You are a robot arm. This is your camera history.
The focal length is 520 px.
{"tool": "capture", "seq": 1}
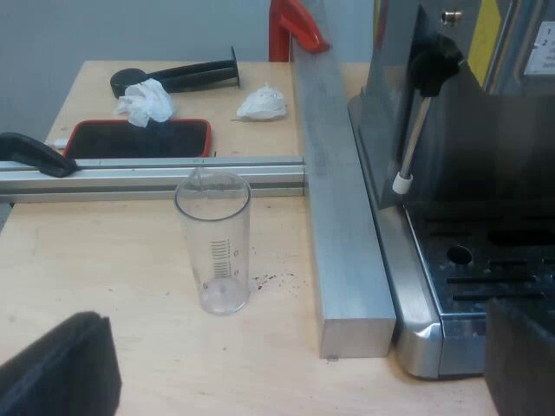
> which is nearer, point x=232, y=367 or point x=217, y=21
point x=232, y=367
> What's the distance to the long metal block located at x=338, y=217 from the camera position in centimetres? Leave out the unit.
43.5
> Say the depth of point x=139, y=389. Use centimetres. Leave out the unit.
37.4
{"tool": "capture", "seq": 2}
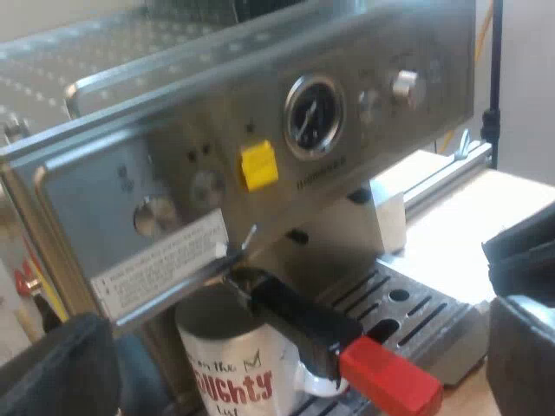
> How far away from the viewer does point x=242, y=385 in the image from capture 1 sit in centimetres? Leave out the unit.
37.7
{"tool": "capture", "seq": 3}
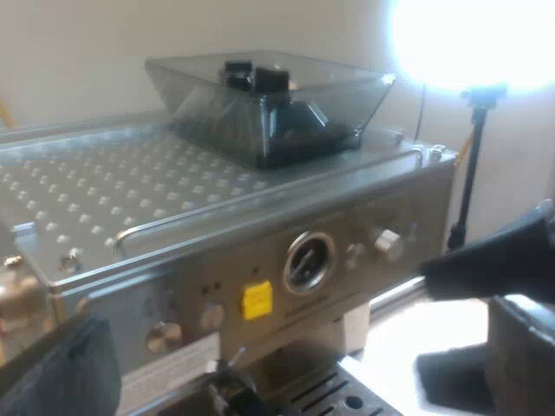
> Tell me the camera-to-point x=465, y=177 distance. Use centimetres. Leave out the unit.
110.8
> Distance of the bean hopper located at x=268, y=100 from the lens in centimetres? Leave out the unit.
33.7
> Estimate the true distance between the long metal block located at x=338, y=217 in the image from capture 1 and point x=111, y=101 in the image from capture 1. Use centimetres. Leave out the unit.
34.4
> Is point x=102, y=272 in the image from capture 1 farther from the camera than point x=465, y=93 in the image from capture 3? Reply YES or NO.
NO
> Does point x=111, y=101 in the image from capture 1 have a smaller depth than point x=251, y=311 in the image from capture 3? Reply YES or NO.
NO
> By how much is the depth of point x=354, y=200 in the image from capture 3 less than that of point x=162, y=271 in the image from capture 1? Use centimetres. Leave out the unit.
11.0
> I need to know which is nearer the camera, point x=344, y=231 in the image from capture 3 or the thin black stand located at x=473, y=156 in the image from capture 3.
point x=344, y=231 in the image from capture 3
